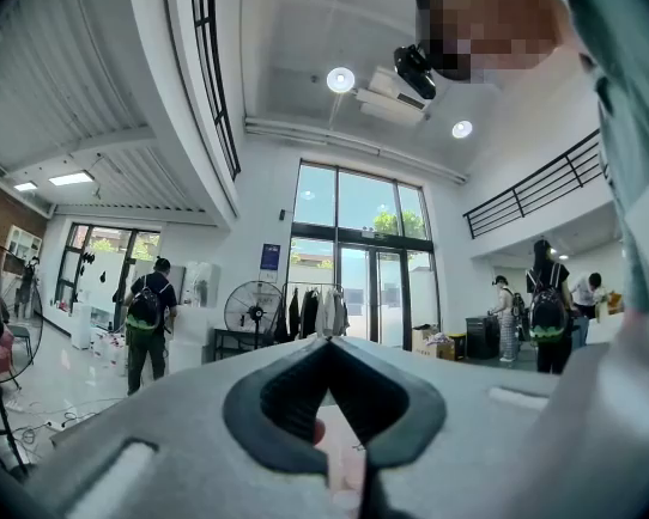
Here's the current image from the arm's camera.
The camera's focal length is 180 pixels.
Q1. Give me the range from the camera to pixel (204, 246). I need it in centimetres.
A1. 275.9

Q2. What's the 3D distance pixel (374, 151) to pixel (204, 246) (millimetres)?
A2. 4174

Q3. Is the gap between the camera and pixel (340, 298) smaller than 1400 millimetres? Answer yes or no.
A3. No.

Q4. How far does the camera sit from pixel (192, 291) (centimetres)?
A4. 227.6

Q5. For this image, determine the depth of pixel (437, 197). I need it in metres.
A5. 4.250

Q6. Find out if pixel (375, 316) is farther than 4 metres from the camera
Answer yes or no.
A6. No.

